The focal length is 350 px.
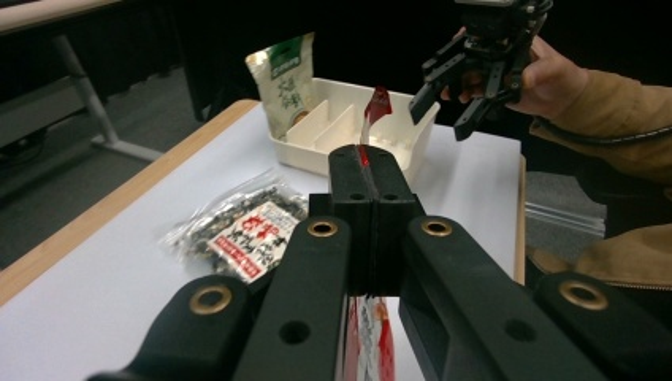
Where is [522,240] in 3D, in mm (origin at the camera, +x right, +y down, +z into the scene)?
(233, 62, 429)

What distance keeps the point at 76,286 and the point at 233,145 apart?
0.308m

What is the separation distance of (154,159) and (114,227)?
138.4cm

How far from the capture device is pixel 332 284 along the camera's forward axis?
61mm

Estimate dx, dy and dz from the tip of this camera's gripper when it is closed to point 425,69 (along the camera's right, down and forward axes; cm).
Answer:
(9.2, -12.8, 26.5)

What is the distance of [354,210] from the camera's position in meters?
0.085

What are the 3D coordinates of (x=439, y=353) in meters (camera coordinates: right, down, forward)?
(0.021, 0.033, 0.069)

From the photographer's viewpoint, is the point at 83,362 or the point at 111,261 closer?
the point at 83,362

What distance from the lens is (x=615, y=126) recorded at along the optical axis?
15.41 inches

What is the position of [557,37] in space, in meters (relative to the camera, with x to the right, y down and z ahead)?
(0.484, -0.336, 0.747)

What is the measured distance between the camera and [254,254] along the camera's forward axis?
15.45 inches

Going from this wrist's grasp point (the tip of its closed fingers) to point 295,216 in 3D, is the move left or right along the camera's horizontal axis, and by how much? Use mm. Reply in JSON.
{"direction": "left", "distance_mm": 57}

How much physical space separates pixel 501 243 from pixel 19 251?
1644 mm

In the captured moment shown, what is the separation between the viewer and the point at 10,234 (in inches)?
52.95

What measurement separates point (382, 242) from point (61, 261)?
0.479 meters

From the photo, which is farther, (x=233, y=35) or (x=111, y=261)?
(x=233, y=35)

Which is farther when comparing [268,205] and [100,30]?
[100,30]

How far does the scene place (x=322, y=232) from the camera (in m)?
0.079

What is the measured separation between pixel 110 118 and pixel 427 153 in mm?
2158

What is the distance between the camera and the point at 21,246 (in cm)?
130.0

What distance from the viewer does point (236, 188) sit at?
496 millimetres

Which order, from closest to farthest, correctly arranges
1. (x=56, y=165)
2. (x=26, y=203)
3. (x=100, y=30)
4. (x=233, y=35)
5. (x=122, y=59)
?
(x=233, y=35)
(x=26, y=203)
(x=56, y=165)
(x=100, y=30)
(x=122, y=59)

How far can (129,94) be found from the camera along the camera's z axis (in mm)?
2323

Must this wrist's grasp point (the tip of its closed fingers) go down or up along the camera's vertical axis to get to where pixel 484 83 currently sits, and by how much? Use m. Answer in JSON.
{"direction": "up", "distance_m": 0.114}

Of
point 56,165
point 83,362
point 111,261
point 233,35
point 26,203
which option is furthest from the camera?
point 56,165

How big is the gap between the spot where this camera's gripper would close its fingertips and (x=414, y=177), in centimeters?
42.0

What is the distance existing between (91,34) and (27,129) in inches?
33.26
